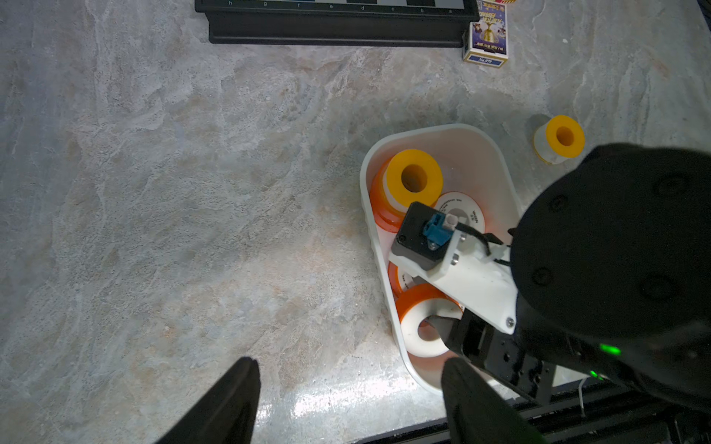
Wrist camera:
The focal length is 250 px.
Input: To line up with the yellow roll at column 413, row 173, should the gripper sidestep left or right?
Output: Right.
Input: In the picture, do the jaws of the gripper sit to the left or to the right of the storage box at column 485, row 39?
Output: Left.
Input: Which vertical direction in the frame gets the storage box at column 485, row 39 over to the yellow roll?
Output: Down.
